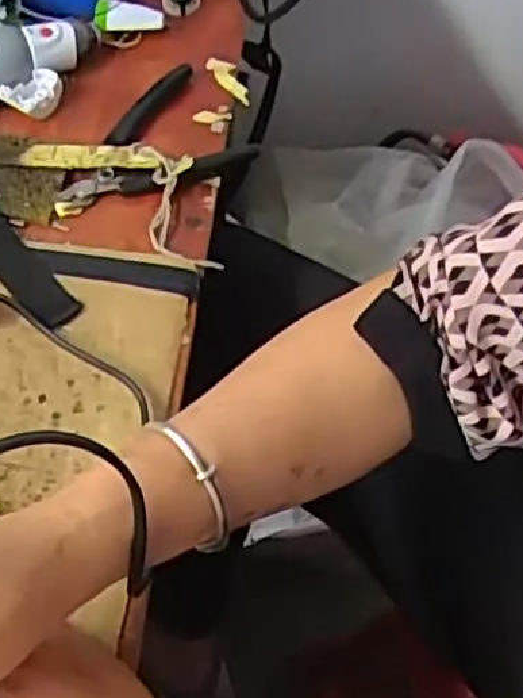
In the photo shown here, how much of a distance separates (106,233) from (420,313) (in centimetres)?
18.8

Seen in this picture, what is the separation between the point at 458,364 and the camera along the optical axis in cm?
36.1

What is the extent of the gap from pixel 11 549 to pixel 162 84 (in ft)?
1.187

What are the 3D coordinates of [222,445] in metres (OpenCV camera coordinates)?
(-0.015, 0.037, 0.318)

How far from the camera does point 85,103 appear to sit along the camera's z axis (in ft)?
1.707

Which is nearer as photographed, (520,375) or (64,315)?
(520,375)

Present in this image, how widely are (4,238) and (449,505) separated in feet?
1.276

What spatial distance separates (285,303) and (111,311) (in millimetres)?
159

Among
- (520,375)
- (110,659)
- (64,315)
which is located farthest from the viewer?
(64,315)

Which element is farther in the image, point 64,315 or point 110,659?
point 64,315

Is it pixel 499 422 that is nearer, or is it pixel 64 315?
pixel 499 422

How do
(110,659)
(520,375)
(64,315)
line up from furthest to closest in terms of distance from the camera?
(64,315) > (520,375) > (110,659)

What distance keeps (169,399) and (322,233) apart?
367 millimetres

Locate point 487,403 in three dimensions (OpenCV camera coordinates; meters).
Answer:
(0.095, 0.024, 0.375)

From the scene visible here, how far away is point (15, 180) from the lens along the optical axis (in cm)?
48.1

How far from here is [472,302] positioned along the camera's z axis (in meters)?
0.351

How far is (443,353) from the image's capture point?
37.2 centimetres

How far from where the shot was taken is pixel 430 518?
0.656 metres

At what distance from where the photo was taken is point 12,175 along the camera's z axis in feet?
1.581

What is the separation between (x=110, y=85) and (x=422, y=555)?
40.8 cm

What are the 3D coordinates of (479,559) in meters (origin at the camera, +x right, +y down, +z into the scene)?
(0.162, 0.159, 0.656)

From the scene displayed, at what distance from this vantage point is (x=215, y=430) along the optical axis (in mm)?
325

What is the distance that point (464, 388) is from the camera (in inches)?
14.34
